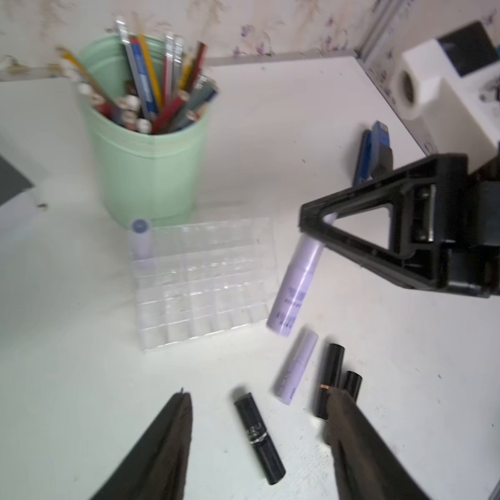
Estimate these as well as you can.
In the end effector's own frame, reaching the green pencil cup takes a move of 9.1 centimetres to the left, 3.9 centimetres up and 16.6 centimetres forward.
